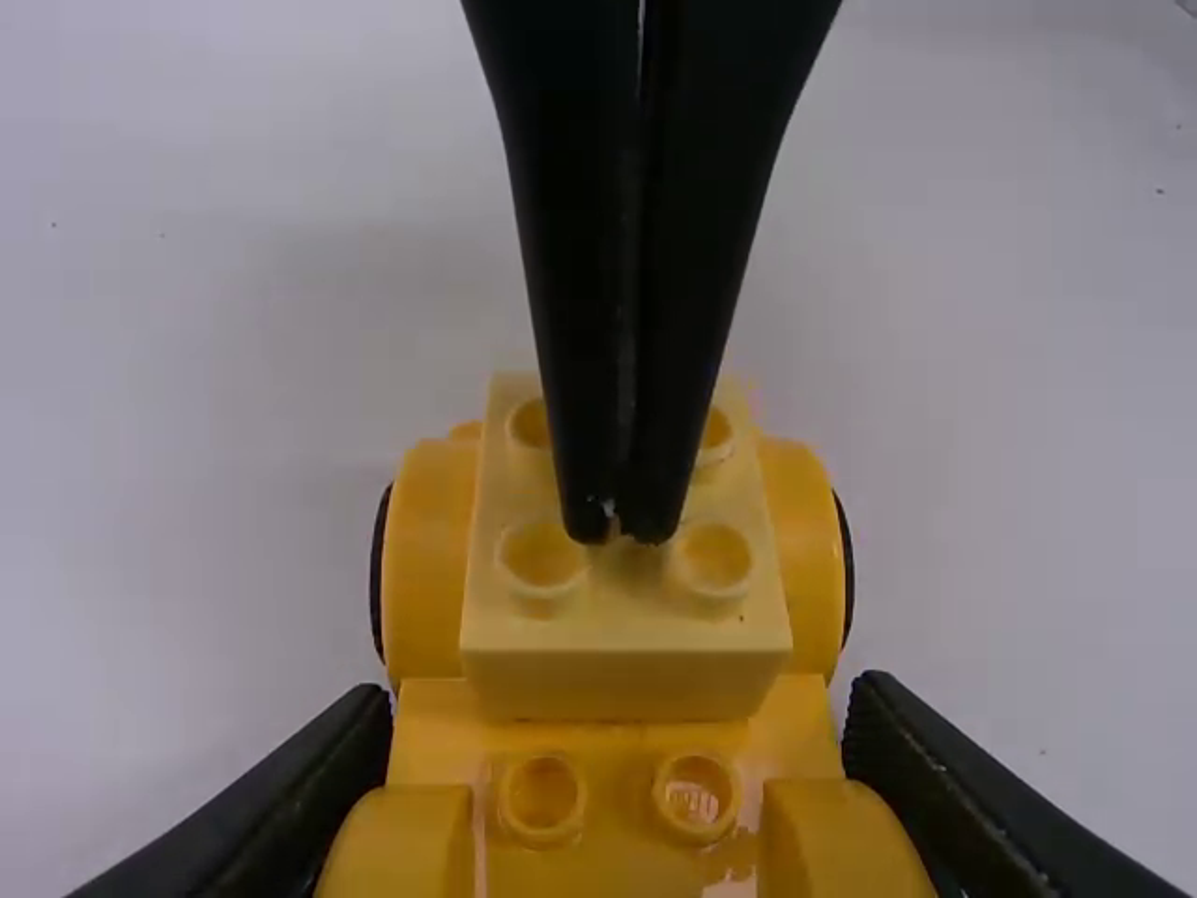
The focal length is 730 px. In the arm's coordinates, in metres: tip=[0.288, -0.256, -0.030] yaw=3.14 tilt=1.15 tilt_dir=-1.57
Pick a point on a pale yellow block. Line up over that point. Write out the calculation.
Pale yellow block: at (627, 659)
Where the gripper would land: (618, 721)
Gap right in the image ≈ 0.001 m
Gap up in the image ≈ -0.004 m
Image right, in the arm's axes = (cos(yaw), sin(yaw)) = (cos(3.14), sin(3.14)) = (-1.000, 0.002)
Image up, in the arm's axes = (-sin(yaw), cos(yaw)) = (-0.002, -1.000)
Move = gap right × image right + gap up × image up = 0.001 × (-1.000, 0.002) + (-0.004) × (-0.002, -1.000) = (-0.001, 0.004) m
Target = tip + move = (0.288, -0.256) + (-0.001, 0.004) = (0.287, -0.252) m
Distance to move = √((-0.001)² + 0.004²) = 0.004 m
Lined up to begin with (within 0.02 m)? 0.004 < 0.02, so yes
